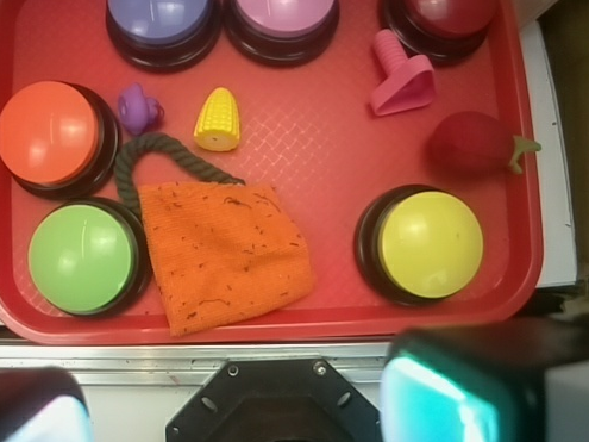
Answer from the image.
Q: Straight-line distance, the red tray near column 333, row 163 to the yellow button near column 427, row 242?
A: About 88 mm.
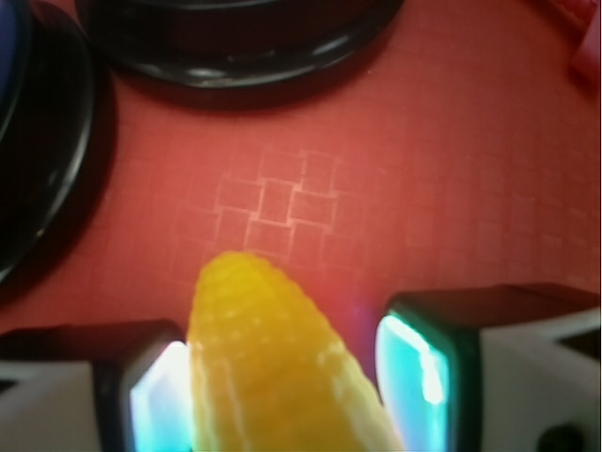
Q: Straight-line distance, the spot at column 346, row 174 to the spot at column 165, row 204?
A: About 43 mm.
